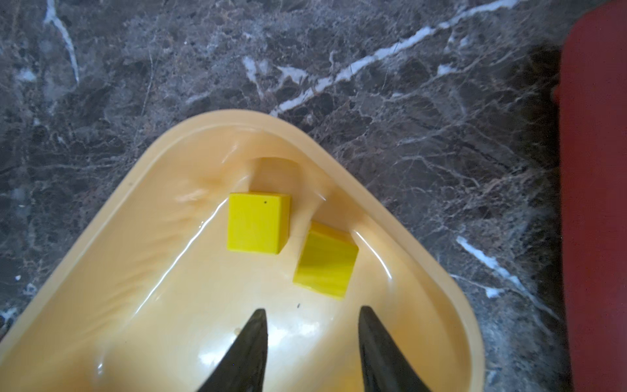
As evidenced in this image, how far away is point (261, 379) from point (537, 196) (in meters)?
0.186

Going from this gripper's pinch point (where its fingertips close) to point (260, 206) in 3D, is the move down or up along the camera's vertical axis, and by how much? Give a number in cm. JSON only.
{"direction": "up", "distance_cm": 4.4}

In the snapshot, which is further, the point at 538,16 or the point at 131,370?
the point at 131,370

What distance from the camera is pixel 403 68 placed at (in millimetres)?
142

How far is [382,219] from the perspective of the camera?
3.22 inches

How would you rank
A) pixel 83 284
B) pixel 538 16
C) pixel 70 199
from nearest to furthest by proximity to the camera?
pixel 83 284 < pixel 538 16 < pixel 70 199

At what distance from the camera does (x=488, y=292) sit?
0.147m

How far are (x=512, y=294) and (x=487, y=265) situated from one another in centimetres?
2.5

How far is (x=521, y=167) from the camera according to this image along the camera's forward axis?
14.1 cm

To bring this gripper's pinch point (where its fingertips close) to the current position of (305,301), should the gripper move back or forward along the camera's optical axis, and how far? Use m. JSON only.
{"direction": "forward", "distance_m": 0.056}

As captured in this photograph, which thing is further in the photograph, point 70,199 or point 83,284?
point 70,199

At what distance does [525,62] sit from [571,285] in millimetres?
126

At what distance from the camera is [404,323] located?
13.2cm

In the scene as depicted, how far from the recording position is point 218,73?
149 millimetres

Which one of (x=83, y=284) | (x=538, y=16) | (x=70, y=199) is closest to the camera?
(x=83, y=284)

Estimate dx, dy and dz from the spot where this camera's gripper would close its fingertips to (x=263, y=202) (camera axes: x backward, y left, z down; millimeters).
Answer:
(-24, 27, -47)

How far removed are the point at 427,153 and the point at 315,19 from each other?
0.109m

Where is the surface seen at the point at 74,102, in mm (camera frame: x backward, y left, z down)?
(-157, 170, -61)

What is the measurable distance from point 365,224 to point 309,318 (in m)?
0.072

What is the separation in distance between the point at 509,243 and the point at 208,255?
203 millimetres

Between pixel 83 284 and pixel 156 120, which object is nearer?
pixel 83 284

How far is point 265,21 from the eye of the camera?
0.477ft

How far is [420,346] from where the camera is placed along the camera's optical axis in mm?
112

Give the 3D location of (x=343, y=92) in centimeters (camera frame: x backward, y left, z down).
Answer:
(-14.5, -2.1, -6.2)

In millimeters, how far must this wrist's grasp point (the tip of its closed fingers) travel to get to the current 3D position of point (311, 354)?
79

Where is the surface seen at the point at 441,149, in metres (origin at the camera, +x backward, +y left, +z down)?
(-0.143, -0.084, -0.027)

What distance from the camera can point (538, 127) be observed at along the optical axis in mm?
138
